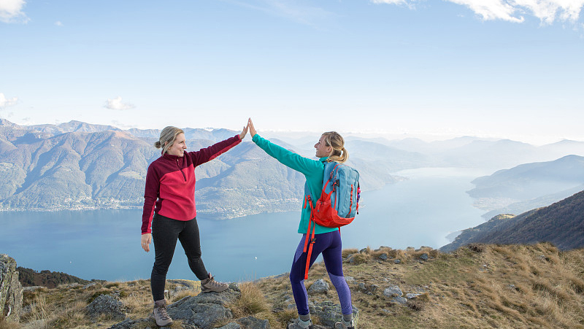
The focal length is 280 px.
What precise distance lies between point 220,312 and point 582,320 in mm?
6559

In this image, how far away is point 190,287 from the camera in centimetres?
870

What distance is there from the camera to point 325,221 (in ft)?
10.7

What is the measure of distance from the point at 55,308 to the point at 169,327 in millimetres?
5122

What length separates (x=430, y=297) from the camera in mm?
5691

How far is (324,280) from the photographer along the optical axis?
6.30 m

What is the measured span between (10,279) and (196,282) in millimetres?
5703

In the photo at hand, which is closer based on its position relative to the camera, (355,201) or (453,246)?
(355,201)

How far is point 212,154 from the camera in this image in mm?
4238

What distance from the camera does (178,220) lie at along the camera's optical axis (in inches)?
143

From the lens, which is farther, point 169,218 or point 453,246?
point 453,246

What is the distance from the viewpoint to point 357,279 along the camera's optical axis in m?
6.74

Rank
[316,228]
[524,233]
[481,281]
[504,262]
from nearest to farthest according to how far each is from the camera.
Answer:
[316,228] < [481,281] < [504,262] < [524,233]

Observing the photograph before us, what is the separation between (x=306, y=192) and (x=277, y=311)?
2558mm

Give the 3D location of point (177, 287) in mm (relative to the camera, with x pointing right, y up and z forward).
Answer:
(-3417, -3645, 8430)

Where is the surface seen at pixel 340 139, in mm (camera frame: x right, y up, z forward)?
(606, 310, 3541)

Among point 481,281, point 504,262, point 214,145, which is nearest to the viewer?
point 214,145

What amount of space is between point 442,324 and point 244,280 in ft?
12.8

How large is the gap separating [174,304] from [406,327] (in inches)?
147

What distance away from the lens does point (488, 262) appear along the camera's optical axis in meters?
8.12

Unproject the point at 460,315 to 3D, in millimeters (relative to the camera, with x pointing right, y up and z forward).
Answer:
(3010, -2691, 5051)

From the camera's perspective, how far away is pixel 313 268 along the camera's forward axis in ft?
26.9

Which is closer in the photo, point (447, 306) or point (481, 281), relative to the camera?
point (447, 306)
